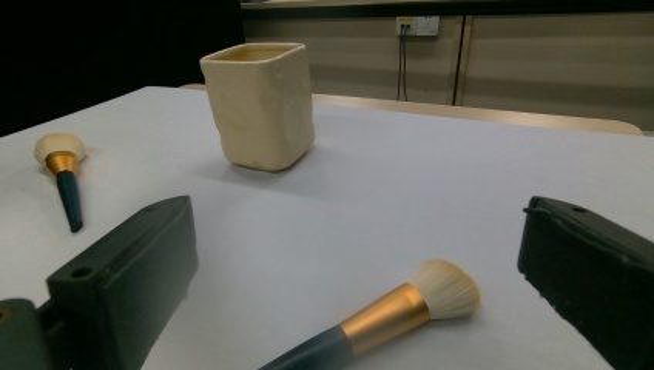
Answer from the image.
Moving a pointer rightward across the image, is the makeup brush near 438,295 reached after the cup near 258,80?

Yes.

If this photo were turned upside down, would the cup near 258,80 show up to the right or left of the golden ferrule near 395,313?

Right.

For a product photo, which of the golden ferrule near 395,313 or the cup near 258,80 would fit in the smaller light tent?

The golden ferrule.

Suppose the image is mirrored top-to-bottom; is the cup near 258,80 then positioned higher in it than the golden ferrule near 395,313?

No.

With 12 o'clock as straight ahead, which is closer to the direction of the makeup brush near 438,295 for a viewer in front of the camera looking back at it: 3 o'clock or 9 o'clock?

9 o'clock.

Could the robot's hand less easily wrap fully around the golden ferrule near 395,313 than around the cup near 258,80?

No.

